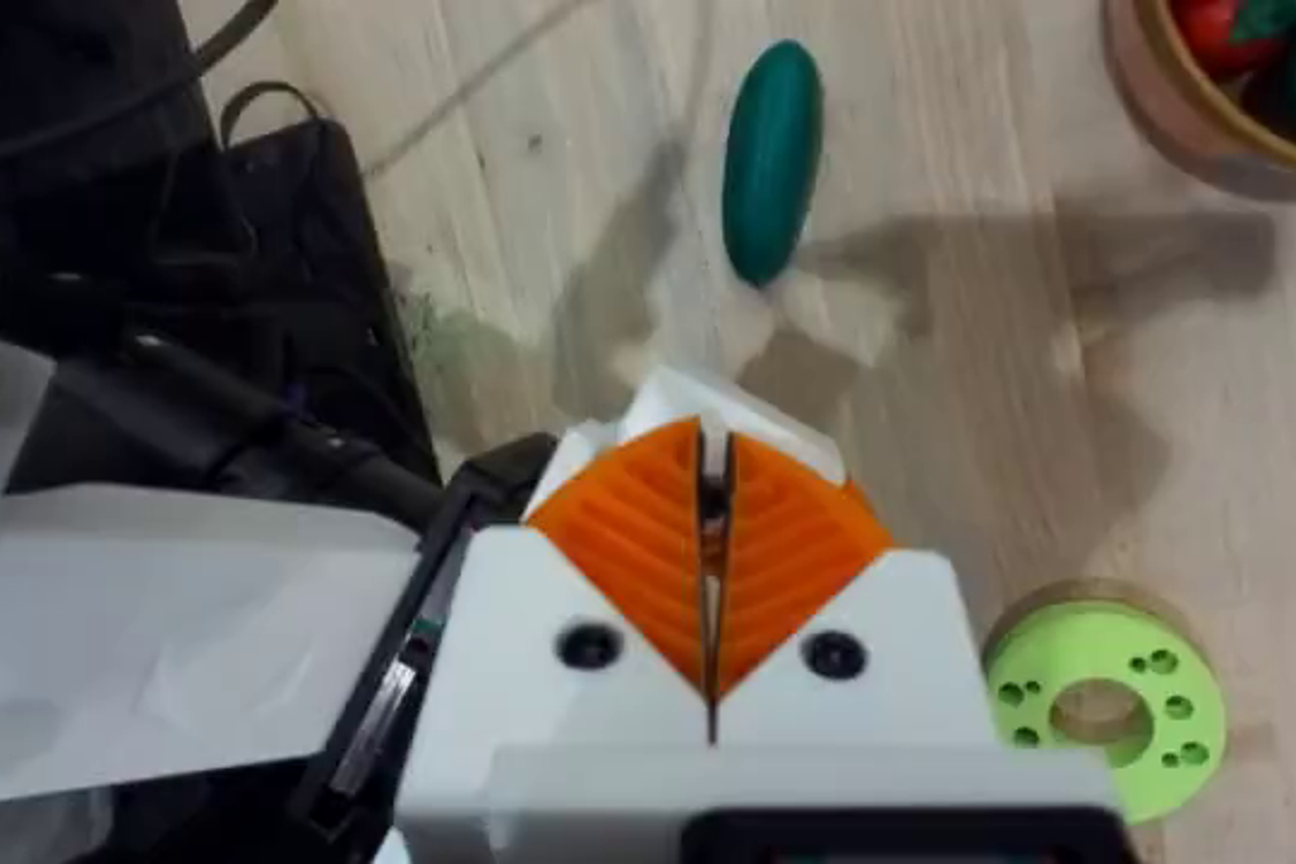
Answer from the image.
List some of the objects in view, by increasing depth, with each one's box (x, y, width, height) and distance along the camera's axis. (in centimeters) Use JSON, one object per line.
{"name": "green cucumber", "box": [722, 41, 101, 247], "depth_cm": 32.9}
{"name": "lime green plastic ring", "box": [986, 600, 240, 223], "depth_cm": 34.3}

